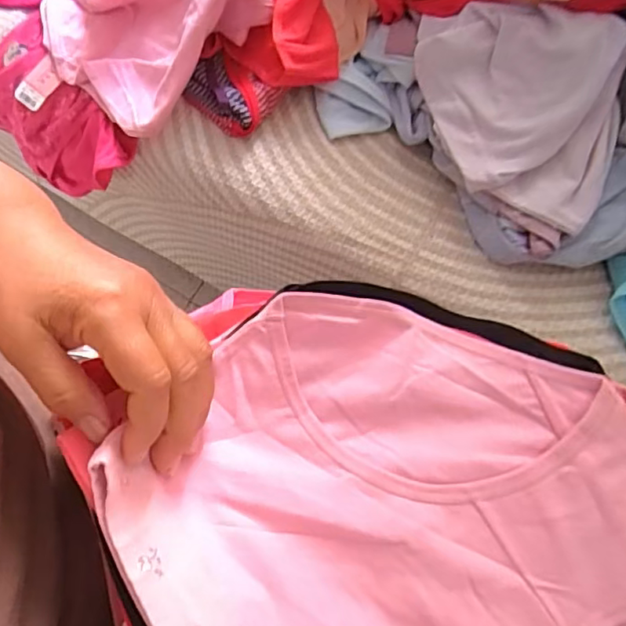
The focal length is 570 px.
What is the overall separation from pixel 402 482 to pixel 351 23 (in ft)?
1.496

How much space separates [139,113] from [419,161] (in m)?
0.274

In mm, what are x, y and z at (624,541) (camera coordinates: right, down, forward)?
(135, 102, 301)

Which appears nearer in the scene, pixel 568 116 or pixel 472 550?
pixel 472 550

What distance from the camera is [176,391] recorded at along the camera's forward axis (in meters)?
0.253

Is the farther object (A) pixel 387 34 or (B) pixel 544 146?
(A) pixel 387 34

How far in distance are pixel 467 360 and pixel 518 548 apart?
9.0cm

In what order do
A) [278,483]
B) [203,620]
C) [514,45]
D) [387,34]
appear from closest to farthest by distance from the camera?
[203,620] → [278,483] → [514,45] → [387,34]

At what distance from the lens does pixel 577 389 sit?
0.311 m

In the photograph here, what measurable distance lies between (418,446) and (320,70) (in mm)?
375

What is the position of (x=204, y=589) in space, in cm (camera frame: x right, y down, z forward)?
(-5.0, 11.9, 25.2)

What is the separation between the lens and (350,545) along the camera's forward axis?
0.288 m

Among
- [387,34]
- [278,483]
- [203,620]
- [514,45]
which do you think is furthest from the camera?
[387,34]

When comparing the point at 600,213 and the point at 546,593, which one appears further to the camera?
the point at 600,213

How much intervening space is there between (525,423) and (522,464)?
0.83 inches

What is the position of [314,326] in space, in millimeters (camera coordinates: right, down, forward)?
(-3, 6, 312)

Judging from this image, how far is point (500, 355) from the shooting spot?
1.068 ft

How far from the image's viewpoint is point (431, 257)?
53.0 cm

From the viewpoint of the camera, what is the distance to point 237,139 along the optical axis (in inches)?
21.53

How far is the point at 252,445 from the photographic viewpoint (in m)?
0.301

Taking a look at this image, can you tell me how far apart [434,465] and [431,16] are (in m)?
0.410

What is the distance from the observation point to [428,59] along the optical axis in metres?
0.518

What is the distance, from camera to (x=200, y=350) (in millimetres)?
276
